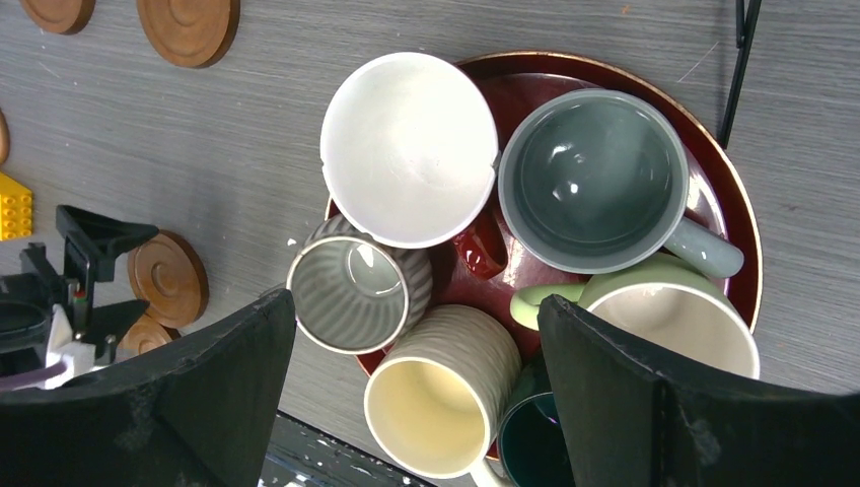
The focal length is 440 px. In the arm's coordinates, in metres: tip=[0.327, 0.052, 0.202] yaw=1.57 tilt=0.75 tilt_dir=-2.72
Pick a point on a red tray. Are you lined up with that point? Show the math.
Red tray: pixel (725, 193)
Spot straight below the gripper: (496, 237)
Gap right in the picture ≈ 0.129 m
Gap up in the picture ≈ 0.028 m
Picture right, in the arm's axes = (cos(yaw), sin(yaw)) = (cos(1.57), sin(1.57)) = (0.001, 1.000)
Picture up, in the arm's axes = (-sin(yaw), cos(yaw)) = (-1.000, 0.001)
Move = gap right · picture right + gap up · picture up = 0.129 · (0.001, 1.000) + 0.028 · (-1.000, 0.001) = (-0.028, 0.129) m
New position = tip + move = (0.327, 0.052) + (-0.028, 0.129) = (0.299, 0.181) m
Length of the move = √((-0.028)² + 0.129²) = 0.132 m
Lined up (within 0.02 m)? 0.132 ≥ 0.02, so no
